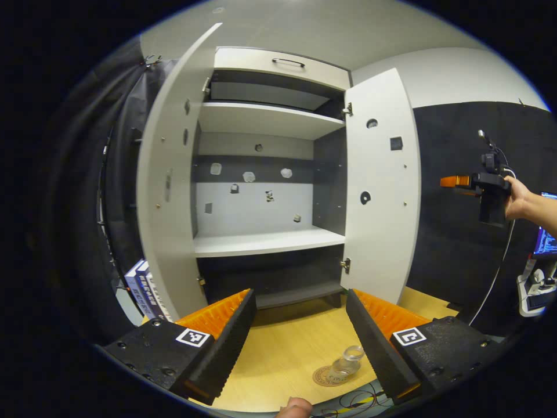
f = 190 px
<question>Judging from the image, how far is the spot at pixel [199, 210] from the worktop located at [289, 348] in cm? Tell me briefly. Answer 'not visible' if you can't see it.</question>
<answer>Roughly 60.2 centimeters.</answer>
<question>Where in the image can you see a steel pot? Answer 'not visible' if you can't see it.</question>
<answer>not visible</answer>
